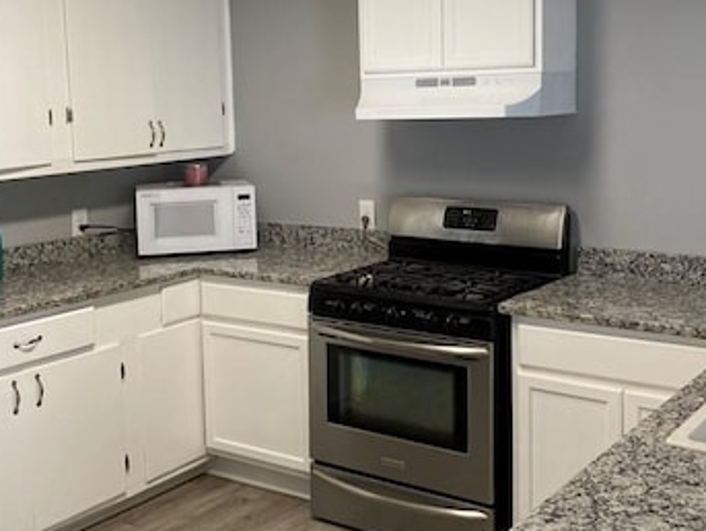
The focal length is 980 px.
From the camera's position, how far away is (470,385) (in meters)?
3.14

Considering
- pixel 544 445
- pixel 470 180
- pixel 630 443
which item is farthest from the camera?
pixel 470 180

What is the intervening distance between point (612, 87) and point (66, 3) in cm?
200

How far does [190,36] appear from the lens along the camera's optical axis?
13.4ft

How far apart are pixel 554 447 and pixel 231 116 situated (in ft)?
6.93

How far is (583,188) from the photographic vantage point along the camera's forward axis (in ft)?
11.4

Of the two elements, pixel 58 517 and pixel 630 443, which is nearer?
pixel 630 443

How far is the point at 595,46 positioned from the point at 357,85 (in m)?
1.01

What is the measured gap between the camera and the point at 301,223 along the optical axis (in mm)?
4222

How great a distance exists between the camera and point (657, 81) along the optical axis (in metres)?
3.29

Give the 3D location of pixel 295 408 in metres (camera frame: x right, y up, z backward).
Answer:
(-0.22, -0.53, -3.66)

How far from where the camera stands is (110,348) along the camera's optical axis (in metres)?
3.46

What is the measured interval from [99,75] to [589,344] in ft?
6.85

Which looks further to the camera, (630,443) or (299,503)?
(299,503)

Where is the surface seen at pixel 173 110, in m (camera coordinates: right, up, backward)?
(-0.75, 0.65, -4.05)

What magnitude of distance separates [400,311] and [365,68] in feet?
3.04

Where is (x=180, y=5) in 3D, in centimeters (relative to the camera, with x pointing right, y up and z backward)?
(-73, 109, -401)

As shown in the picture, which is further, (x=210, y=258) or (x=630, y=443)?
(x=210, y=258)

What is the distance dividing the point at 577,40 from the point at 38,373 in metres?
2.16

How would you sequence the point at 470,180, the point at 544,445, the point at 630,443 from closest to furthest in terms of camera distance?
the point at 630,443 < the point at 544,445 < the point at 470,180

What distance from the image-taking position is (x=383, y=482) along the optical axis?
11.2ft

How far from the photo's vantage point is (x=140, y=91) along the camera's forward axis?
3.88 meters

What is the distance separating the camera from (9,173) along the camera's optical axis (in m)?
3.44
